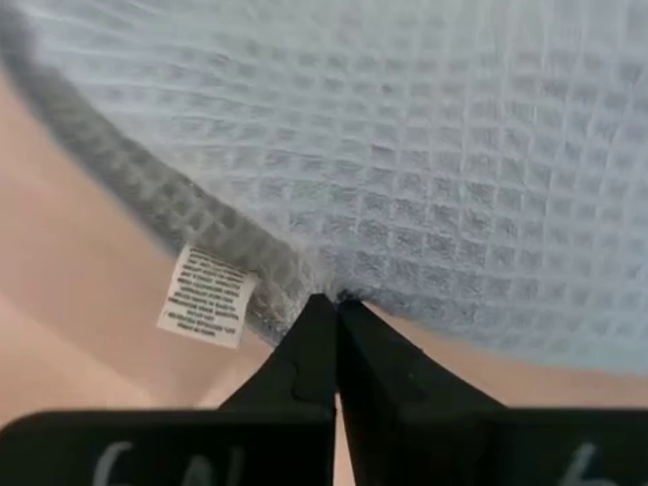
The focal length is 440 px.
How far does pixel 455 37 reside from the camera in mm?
117

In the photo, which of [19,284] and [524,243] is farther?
[19,284]

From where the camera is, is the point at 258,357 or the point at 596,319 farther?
the point at 258,357

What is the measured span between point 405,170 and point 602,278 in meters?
0.06

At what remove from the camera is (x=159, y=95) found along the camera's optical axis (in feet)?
0.39

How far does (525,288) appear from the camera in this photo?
0.12 metres

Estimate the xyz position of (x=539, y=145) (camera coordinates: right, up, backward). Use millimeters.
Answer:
(56, 26, -117)

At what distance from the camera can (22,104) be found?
14.6 cm

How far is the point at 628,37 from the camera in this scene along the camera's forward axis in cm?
10.9

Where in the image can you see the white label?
(207, 293)

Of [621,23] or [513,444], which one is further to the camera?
[621,23]

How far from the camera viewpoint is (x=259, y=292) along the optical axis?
0.13m

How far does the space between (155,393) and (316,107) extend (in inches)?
5.28

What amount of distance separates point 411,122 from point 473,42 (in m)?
0.03

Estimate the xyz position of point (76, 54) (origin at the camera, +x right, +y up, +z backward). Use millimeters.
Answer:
(-71, 54, -120)

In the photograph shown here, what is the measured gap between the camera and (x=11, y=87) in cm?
14.2

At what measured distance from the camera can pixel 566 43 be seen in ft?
0.36

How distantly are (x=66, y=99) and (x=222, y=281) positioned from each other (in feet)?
0.24
